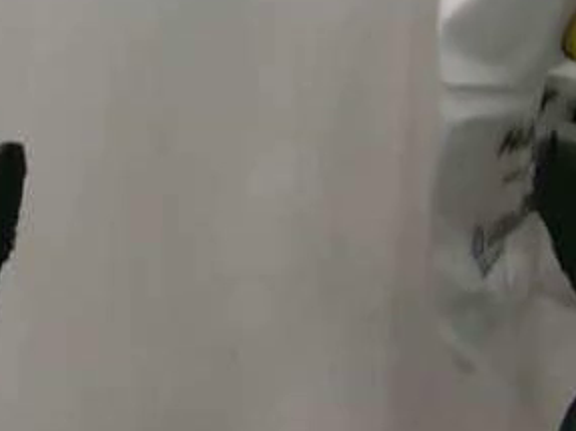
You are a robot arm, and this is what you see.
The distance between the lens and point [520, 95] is 41.4 centimetres.
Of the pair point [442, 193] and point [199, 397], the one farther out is point [199, 397].
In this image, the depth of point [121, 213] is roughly 44.9 centimetres.
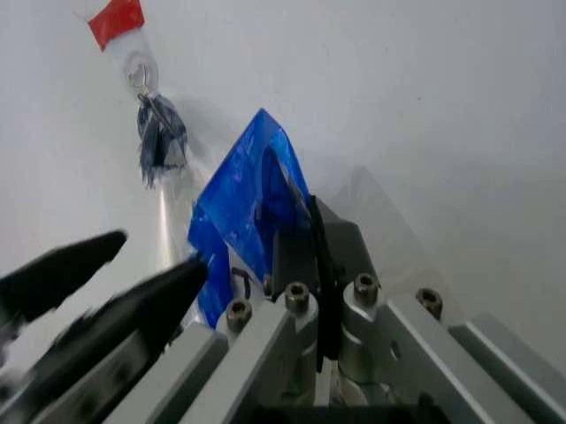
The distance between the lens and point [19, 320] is 16.1 centimetres.
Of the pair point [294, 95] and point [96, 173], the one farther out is point [96, 173].
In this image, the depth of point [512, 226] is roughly 27.5 centimetres.
